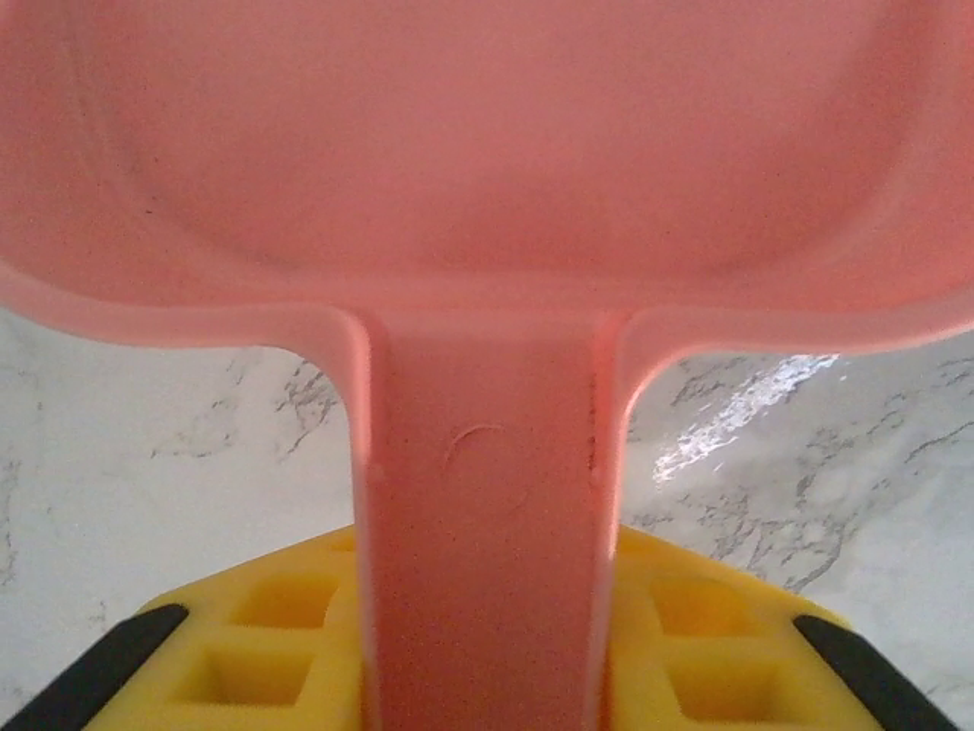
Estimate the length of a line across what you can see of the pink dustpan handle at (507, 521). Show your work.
Physical size ≈ 2.5 cm
Edge pixels: (356, 521), (614, 521)
Size in pixels = 614 - 356 = 258 px
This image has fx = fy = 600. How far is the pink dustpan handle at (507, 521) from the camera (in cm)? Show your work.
Depth = focal length · physical size / size in pixels = 600 · 2.5 / 258 = 5.8 cm
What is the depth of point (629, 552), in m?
0.077
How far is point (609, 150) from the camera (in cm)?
8.6
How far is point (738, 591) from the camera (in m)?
0.067
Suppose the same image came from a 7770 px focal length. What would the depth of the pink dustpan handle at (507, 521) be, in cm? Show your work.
Depth = focal length · physical size / size in pixels = 7770 · 2.5 / 258 = 75.3 cm
